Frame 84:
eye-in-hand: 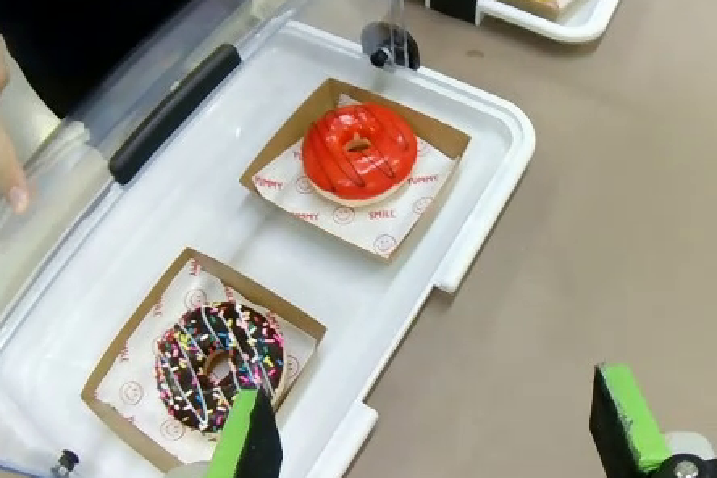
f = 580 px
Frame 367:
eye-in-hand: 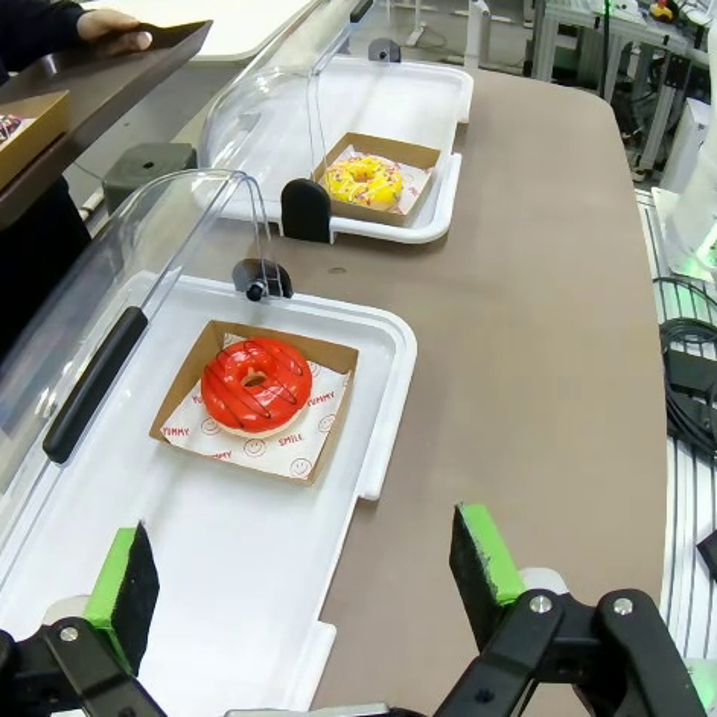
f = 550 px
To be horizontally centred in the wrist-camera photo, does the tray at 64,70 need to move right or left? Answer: Right.
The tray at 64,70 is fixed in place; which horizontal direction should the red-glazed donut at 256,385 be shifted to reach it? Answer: Left.
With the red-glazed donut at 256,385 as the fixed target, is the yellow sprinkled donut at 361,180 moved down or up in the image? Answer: Down.
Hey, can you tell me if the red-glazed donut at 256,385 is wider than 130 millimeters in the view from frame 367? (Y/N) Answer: N.
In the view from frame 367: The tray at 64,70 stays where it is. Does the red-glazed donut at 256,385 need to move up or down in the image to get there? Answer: Up.
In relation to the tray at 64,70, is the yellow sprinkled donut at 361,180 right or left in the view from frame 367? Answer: Right.
